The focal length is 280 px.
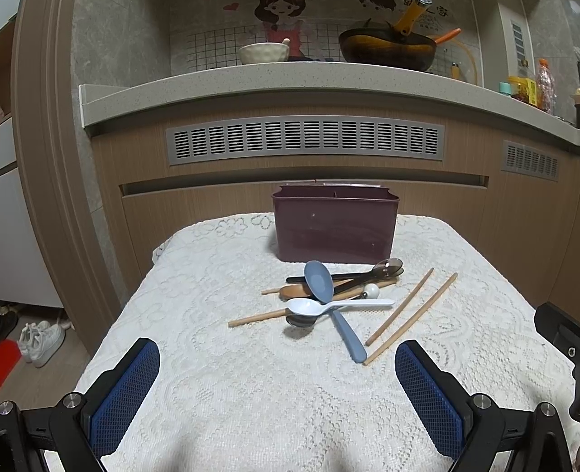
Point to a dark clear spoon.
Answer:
(387, 268)

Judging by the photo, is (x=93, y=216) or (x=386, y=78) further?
(x=93, y=216)

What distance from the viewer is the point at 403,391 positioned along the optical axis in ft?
0.69

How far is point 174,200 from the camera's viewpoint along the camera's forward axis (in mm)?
576

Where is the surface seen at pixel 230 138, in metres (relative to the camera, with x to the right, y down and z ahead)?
(-0.116, -0.198, 0.527)

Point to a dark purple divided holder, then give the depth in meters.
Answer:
(335, 230), 0.409 meters

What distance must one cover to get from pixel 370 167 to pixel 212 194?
0.34m

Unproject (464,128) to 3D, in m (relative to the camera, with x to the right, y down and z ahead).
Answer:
(0.399, -0.251, 0.514)

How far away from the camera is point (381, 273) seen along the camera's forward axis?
37.6 cm

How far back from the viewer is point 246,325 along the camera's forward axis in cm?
30.9

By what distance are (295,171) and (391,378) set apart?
17.20 inches

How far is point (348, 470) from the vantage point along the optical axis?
5.85 inches

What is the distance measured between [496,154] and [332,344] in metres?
0.62

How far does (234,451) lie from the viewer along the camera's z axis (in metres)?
0.17

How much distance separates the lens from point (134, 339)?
0.912 feet

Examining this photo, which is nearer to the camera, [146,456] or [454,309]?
[146,456]

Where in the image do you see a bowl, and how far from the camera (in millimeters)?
(262, 53), 515 millimeters

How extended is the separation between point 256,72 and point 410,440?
0.57 meters

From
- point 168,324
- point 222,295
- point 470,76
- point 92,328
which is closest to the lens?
point 168,324

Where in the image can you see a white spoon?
(321,307)

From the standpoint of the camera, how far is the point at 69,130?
0.41 metres

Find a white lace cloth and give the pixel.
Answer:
(275,403)

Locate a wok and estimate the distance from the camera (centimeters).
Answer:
[385, 49], 59.6 centimeters
